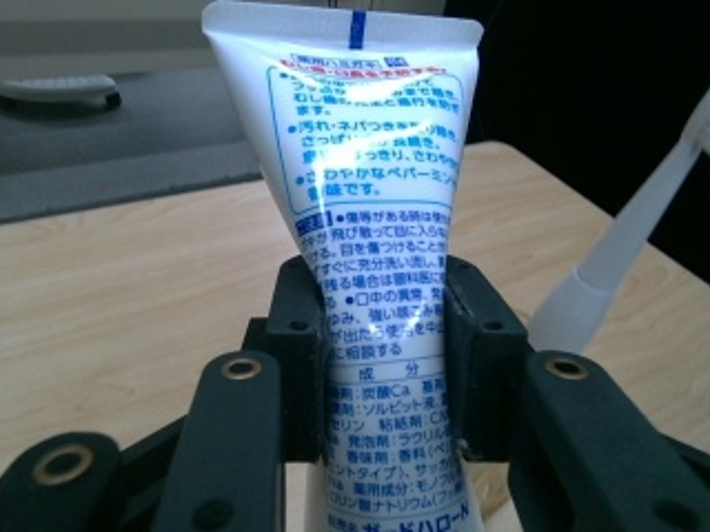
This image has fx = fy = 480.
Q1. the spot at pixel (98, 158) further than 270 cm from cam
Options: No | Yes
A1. No

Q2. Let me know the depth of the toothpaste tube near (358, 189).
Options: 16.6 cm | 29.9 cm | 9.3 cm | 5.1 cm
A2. 9.3 cm

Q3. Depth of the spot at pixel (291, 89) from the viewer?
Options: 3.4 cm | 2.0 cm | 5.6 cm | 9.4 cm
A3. 9.4 cm

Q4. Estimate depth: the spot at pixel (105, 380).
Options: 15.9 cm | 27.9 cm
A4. 27.9 cm

